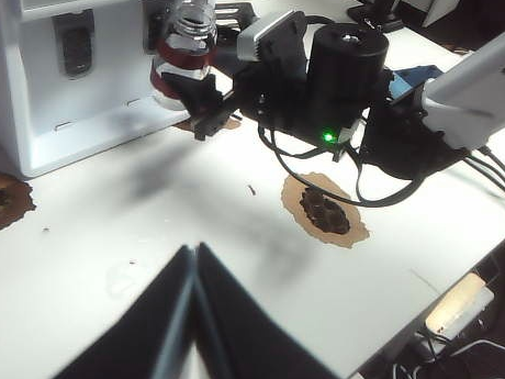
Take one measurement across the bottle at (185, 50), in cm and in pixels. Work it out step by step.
True size ~ 12.2 cm
Opposite edges: (167, 108), (201, 1)
Size in the image = sqrt((201 - 167)**2 + (108 - 1)**2) = 112 px
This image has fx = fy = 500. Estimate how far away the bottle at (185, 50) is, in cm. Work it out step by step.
Depth = focal length * true size / size in the image = 500 * 12.2 / 112 = 54.5 cm
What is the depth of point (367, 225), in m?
0.578
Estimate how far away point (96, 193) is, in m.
0.573
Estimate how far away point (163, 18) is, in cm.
54.4
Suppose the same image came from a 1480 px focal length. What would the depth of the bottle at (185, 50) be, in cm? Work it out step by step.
Depth = focal length * true size / size in the image = 1480 * 12.2 / 112 = 161.2 cm
